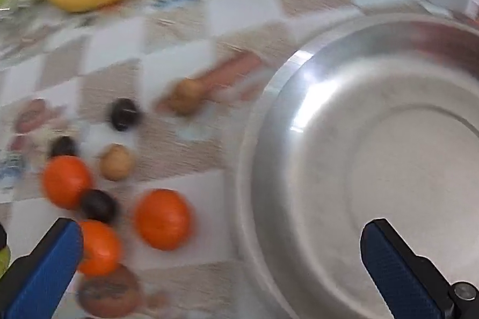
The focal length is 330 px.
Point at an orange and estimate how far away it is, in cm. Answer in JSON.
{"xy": [162, 214], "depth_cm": 17.8}
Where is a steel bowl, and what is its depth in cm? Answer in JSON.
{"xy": [416, 122], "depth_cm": 19.3}
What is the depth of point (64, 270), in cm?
8.9
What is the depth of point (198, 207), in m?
0.207
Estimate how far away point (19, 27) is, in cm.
42.6
